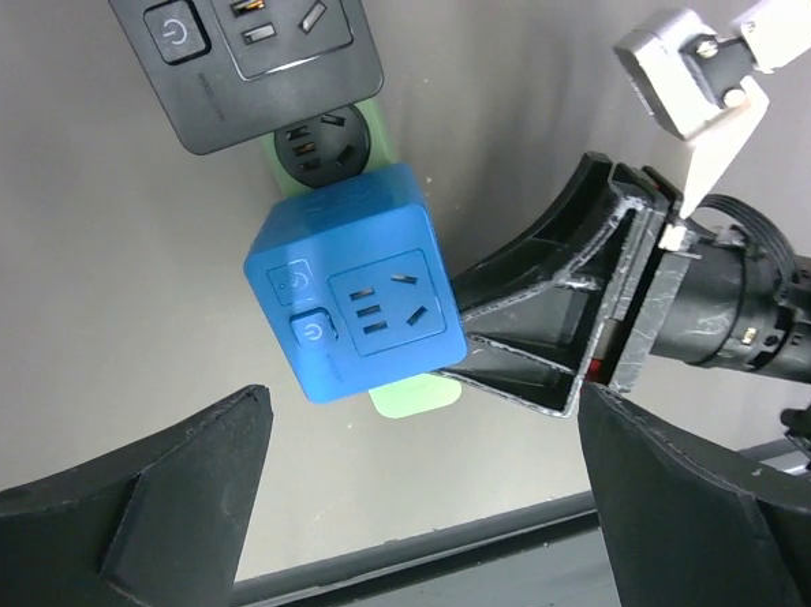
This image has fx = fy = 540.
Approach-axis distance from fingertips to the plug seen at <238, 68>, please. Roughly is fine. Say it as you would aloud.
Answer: Sixty-two millimetres
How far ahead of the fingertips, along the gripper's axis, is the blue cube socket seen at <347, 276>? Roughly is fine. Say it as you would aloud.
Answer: Thirty-six millimetres
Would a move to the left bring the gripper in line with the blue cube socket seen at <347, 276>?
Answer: Yes
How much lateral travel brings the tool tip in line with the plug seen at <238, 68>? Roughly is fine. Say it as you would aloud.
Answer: Fifty millimetres to the left
